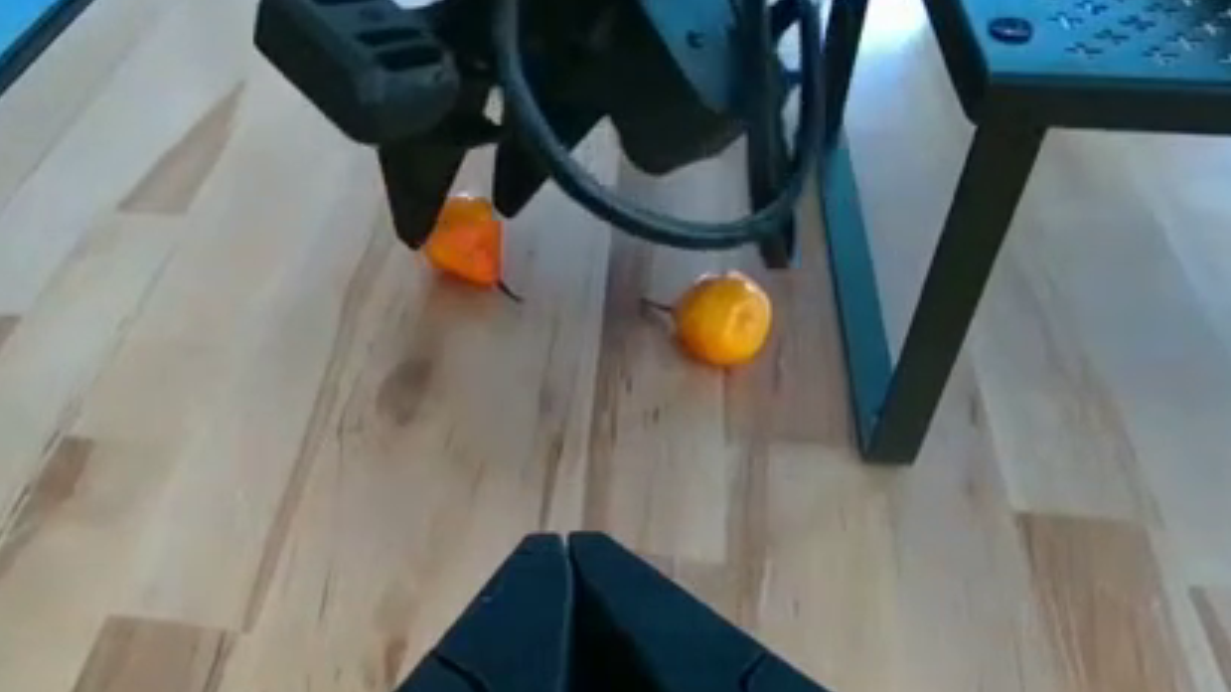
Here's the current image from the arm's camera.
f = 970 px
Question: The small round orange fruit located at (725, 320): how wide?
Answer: 1.3 in

